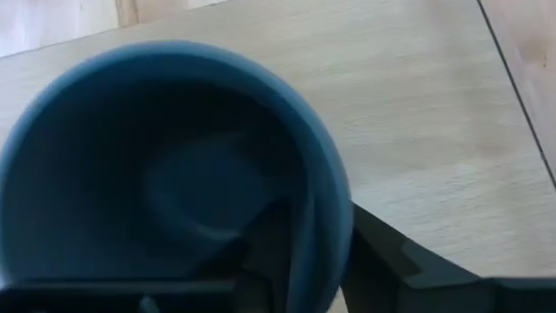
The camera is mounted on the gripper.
- Under 10in from the camera, the pale shelf board at pixel (431, 86)? Answer yes or no.
= yes
- What is the distance between the camera and point (287, 259) in inches? Number only.
= 2.8
- I'd like the distance from the camera to point (351, 129). In inches, please. Number only.
= 7.0
- How far apart, point to point, are point (213, 104) and the pale shelf board at pixel (431, 86) in inches? Number only.
= 4.8
- What is the depth separation between point (299, 18) and point (503, 6), the farther of the two in inches? Number only.
= 1.6
- Quick one: depth of point (213, 104) in inches? Number only.
= 4.7
- Along the viewing direction, how far away is point (505, 106) in inches? Number only.
= 6.8
- how far away is point (517, 180) from the camera in this shot
In inches, please. Number only.
= 6.5
